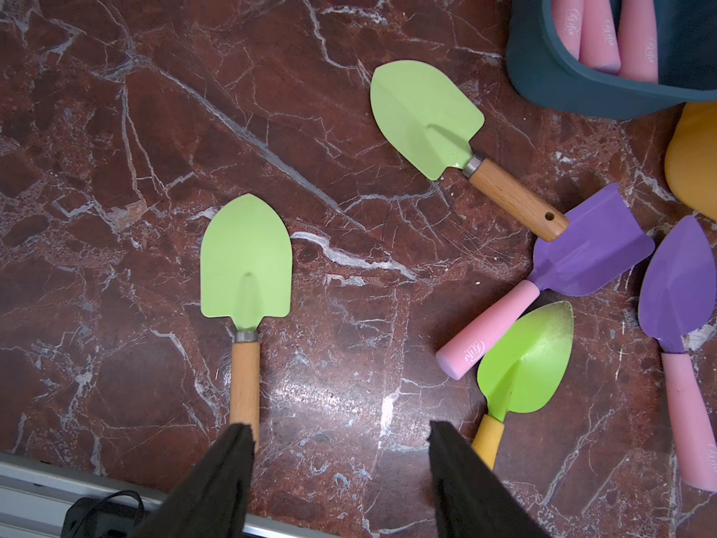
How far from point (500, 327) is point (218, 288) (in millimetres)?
236

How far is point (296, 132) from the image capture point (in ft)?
0.829

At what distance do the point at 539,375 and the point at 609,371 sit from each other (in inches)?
2.88

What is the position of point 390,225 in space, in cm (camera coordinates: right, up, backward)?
(2.7, 3.6, -26.5)

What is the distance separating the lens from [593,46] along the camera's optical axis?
0.243 meters

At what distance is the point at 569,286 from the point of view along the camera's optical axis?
10.94 inches

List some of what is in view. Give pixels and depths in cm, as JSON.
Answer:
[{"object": "wooden-handled green shovel", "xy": [246, 259], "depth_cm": 24.9}]

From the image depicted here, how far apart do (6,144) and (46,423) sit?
8.64 inches

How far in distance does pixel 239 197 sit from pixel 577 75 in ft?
0.835

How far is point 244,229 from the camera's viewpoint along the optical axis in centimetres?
24.5

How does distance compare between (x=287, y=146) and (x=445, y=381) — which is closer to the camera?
(x=287, y=146)

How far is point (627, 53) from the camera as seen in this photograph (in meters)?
0.248

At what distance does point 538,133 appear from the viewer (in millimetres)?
277

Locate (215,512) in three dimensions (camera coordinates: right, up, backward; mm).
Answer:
(-34, -53, -68)

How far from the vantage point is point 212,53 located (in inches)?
9.52

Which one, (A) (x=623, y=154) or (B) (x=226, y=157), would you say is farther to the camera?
(A) (x=623, y=154)

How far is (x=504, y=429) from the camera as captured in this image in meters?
0.286
